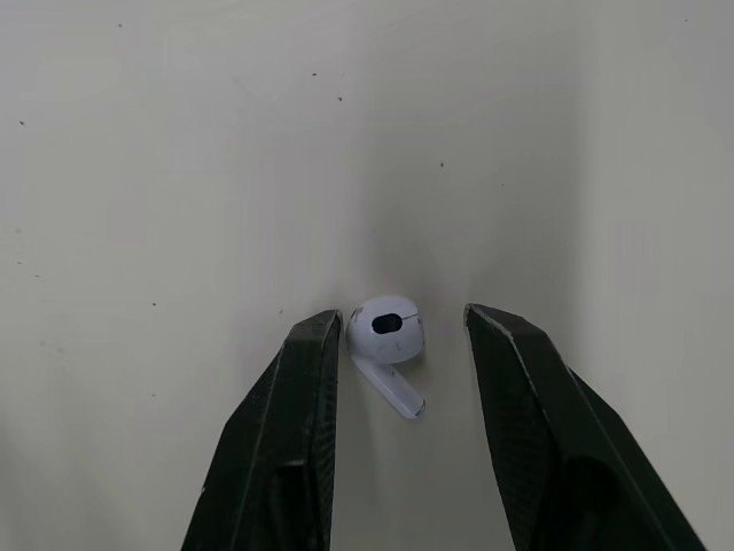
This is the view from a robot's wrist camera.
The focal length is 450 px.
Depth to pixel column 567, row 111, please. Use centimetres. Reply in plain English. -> Measured from the camera, pixel column 567, row 111 is 10.0 centimeters away.
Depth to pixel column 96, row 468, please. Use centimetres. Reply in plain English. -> Measured from the camera, pixel column 96, row 468 is 10.2 centimeters away.
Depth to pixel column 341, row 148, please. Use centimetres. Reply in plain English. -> Measured from the camera, pixel column 341, row 148 is 9.7 centimeters away.
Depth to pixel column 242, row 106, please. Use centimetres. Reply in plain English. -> Measured from the camera, pixel column 242, row 106 is 9.4 centimeters away.
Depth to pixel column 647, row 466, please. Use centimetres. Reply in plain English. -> Measured from the camera, pixel column 647, row 466 is 6.0 centimeters away.
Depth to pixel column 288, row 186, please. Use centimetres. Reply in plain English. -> Measured from the camera, pixel column 288, row 186 is 9.7 centimeters away.
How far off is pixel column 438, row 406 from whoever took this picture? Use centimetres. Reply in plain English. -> In camera coordinates, pixel column 438, row 406 has a depth of 10.4 centimeters.
